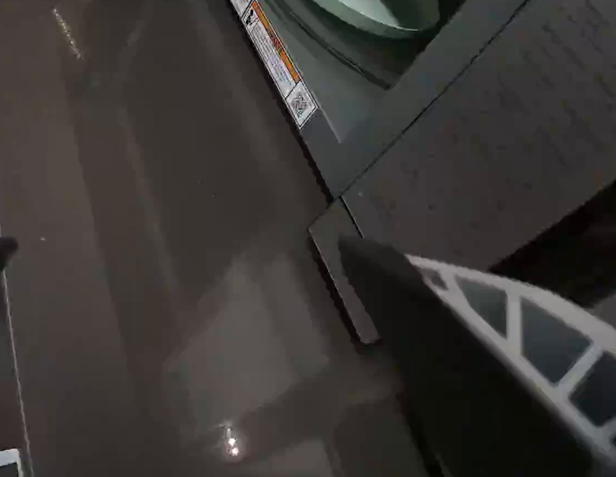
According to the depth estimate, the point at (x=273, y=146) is 433 millimeters from the camera.
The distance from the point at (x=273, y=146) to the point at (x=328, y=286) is 119 millimeters.
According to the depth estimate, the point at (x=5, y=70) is 335 millimeters from the camera.
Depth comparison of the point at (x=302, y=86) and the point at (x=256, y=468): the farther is the point at (x=302, y=86).
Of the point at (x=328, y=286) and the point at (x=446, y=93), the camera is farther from the point at (x=328, y=286).
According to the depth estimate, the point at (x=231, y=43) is 475 millimeters from the camera.
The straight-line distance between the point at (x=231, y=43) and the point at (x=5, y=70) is 213 millimeters.
